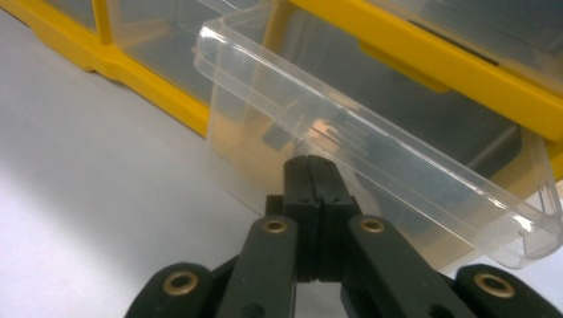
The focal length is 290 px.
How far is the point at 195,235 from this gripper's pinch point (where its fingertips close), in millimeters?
77

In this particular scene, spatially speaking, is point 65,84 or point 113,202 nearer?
point 113,202

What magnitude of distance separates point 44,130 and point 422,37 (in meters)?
0.205

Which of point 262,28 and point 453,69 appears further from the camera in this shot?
point 262,28

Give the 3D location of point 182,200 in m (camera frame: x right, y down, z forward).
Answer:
(-0.057, 0.024, 0.166)

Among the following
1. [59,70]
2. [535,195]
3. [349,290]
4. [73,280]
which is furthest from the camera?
[59,70]

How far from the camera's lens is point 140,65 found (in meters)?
0.198

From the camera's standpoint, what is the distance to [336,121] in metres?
0.078

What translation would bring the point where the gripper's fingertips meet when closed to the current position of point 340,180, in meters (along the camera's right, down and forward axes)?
(0.009, 0.000, -0.025)

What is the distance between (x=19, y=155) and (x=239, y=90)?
14.7 cm

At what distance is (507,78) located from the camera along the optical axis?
0.097m

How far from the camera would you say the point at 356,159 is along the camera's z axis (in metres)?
0.081

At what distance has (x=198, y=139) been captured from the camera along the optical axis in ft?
0.657

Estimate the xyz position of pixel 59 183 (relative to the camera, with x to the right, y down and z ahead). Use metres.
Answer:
(-0.118, 0.013, 0.152)

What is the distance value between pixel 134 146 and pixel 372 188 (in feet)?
0.499

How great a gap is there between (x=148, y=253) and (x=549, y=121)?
17.3 centimetres

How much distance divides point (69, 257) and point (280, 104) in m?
0.124

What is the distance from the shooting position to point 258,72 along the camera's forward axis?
3.25 inches

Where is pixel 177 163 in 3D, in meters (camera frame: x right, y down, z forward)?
(-0.065, 0.003, 0.182)

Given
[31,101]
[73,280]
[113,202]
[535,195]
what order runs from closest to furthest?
[535,195], [73,280], [113,202], [31,101]

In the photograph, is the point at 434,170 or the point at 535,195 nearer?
the point at 434,170

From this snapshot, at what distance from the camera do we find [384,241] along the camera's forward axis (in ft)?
0.212

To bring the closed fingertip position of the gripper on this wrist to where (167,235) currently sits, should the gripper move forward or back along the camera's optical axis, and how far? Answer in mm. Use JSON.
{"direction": "forward", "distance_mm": 38}

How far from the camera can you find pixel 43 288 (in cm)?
12.1

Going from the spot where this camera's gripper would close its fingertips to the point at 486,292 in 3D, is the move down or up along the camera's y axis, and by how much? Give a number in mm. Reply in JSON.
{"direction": "down", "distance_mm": 19}

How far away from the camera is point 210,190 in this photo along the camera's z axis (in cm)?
17.6

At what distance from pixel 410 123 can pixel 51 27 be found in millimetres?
243
